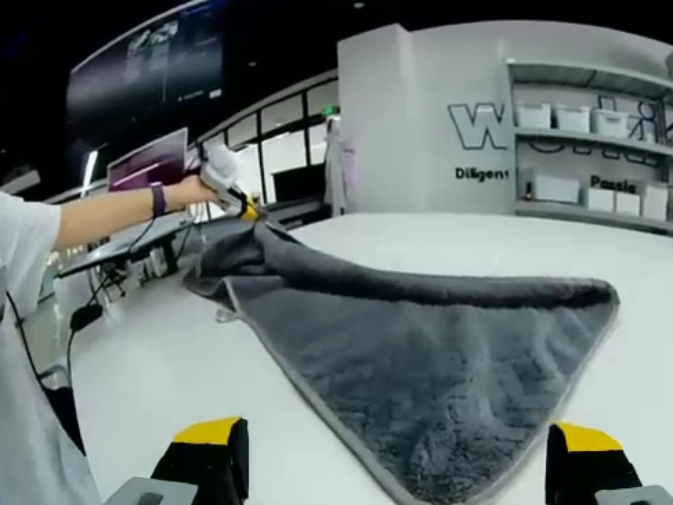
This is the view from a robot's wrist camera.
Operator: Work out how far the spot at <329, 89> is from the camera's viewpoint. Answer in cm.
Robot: about 363.9 centimeters
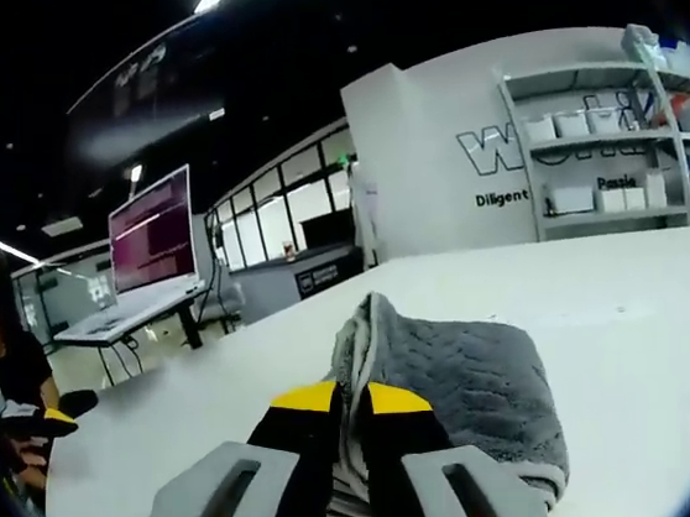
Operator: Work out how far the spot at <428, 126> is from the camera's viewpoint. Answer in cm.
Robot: about 235.1 centimeters
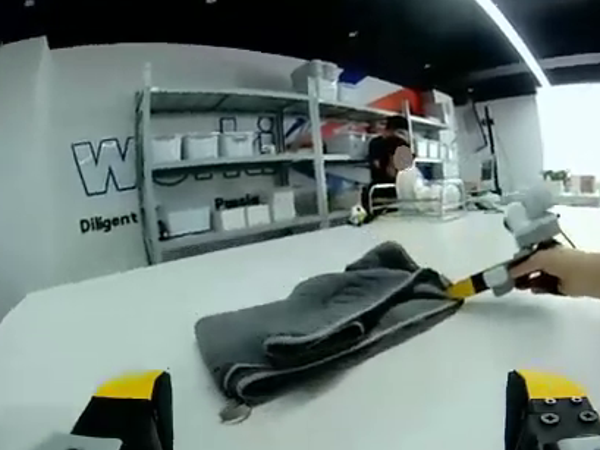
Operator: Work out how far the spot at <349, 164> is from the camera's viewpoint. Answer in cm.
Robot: about 382.8 centimeters
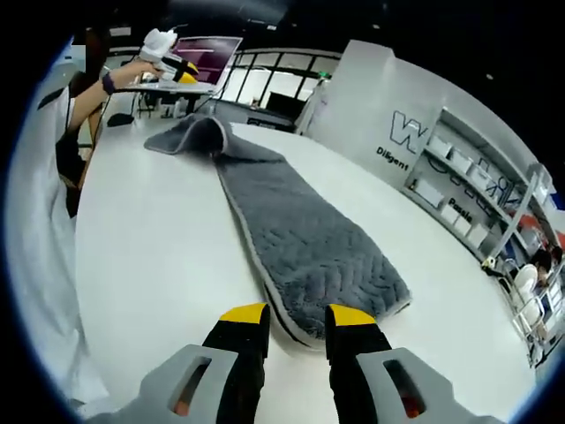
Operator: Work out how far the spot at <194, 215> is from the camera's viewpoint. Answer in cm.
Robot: about 18.7 centimeters
